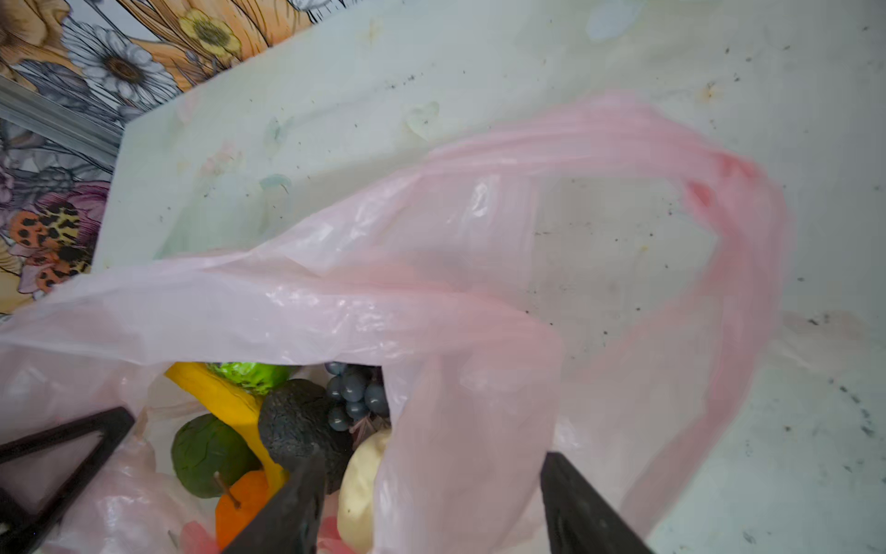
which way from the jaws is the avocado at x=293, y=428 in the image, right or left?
left
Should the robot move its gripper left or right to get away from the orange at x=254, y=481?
right
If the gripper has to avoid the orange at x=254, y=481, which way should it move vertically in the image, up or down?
up
